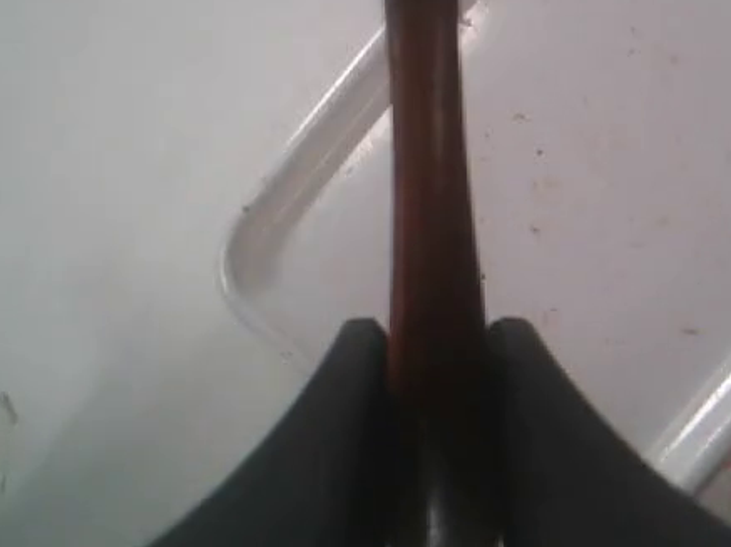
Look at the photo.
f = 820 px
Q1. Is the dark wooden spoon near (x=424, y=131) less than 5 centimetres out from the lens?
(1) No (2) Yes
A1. 1

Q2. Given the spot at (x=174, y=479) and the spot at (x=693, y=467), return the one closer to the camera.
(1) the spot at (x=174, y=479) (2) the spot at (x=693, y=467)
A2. 2

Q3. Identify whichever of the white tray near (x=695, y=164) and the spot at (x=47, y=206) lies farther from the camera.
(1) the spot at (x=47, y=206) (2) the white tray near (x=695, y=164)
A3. 1

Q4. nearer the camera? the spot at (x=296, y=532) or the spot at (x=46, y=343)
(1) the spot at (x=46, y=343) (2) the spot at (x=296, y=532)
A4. 2

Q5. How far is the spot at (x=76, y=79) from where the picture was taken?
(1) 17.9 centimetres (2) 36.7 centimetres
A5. 2

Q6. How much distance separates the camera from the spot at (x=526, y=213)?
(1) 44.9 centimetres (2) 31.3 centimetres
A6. 2

